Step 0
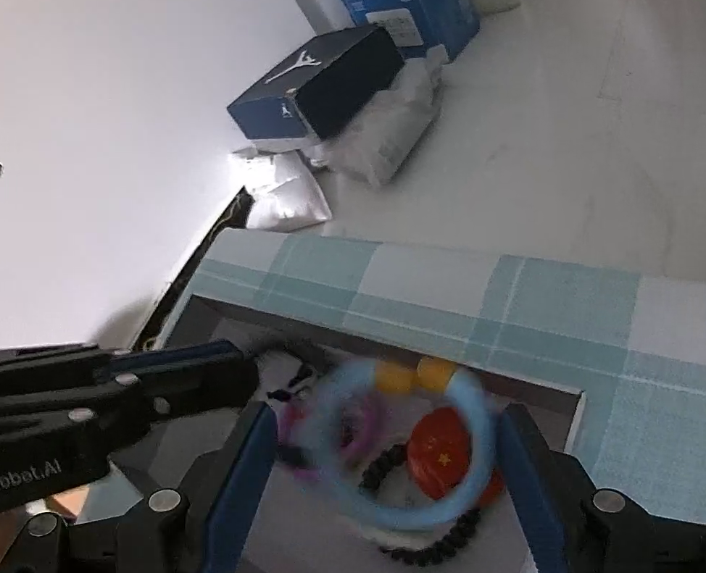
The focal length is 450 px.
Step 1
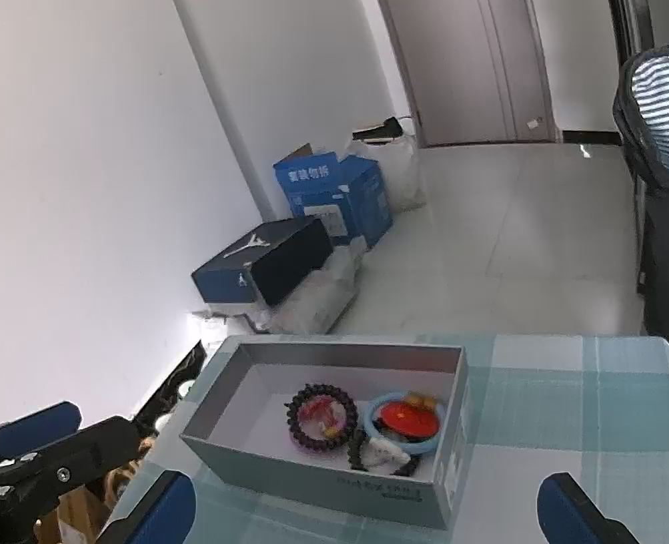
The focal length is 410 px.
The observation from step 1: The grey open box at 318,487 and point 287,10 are 1.843 m apart.
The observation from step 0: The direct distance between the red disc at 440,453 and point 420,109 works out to 0.910 m.
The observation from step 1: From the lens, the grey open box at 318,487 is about 0.218 m away.
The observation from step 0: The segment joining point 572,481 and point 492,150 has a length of 0.885 m.
